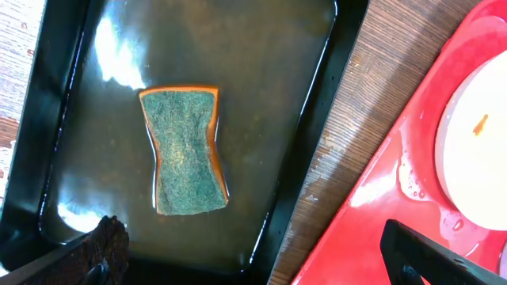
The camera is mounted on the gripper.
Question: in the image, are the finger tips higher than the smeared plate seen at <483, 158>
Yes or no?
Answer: No.

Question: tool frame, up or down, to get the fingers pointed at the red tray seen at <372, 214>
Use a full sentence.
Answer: In the gripper's frame, the vertical direction toward the red tray seen at <372, 214> is down.

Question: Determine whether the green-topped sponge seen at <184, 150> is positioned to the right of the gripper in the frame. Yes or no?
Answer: no

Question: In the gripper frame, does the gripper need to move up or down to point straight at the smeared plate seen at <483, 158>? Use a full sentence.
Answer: For pointing at the smeared plate seen at <483, 158>, the required vertical shift in the gripper's own frame is down.

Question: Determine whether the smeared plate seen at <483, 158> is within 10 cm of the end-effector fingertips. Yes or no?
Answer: no

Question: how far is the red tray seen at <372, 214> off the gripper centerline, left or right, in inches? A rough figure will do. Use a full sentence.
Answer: The arm's lateral step to align the jaws with the red tray seen at <372, 214> is 5 in to the right.

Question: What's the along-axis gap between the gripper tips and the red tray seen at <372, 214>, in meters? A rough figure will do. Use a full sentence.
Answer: The gripper's remaining advance to be level with the red tray seen at <372, 214> is 0.12 m.

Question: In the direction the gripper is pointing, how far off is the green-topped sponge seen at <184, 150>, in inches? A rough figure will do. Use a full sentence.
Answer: Looking down the gripper's axis, the fingertips are behind the green-topped sponge seen at <184, 150> by 4 in.

